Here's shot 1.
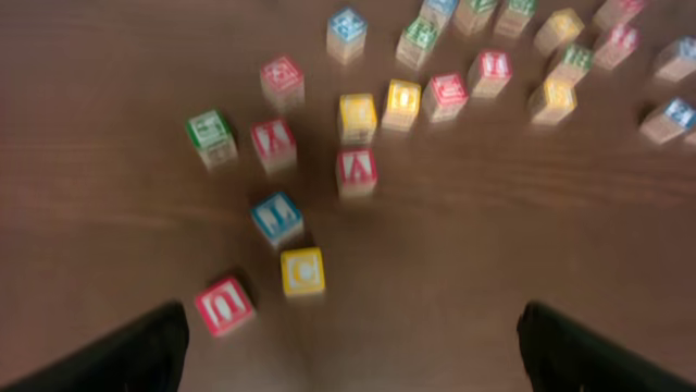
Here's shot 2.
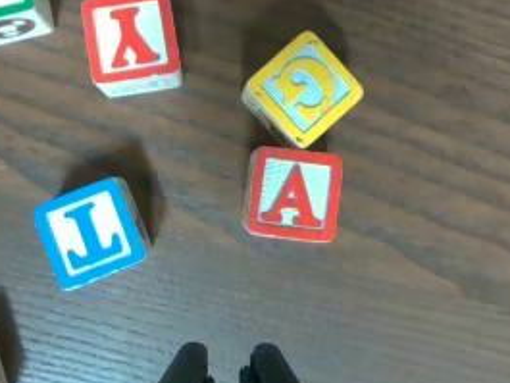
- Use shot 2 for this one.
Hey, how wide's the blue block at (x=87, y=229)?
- 33mm
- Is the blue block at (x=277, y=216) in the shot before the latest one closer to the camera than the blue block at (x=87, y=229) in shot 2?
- no
